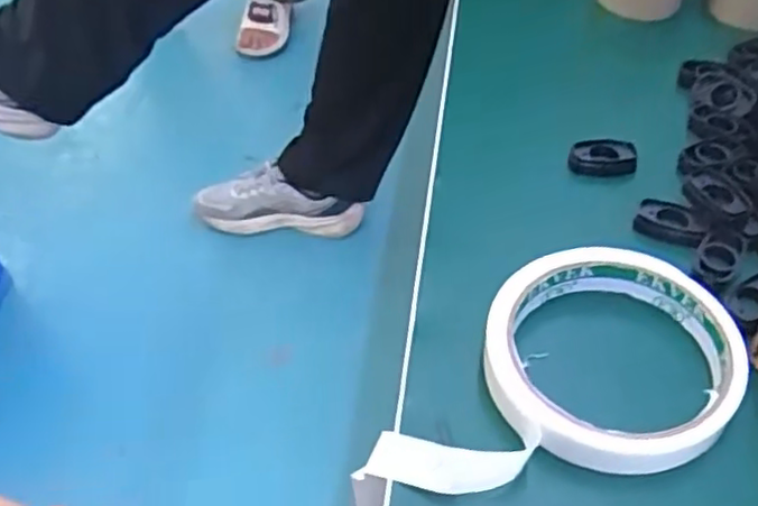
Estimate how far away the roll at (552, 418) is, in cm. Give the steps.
Edges: (378, 438), (743, 398)
Real size ≈ 13.0 cm
Apparent size = sqrt((743 - 378)^2 + (438 - 398)^2) = 367 px
Focal length ≈ 750 px
Depth = focal length * real size / apparent size = 750 * 13.0 / 367 = 26.6 cm
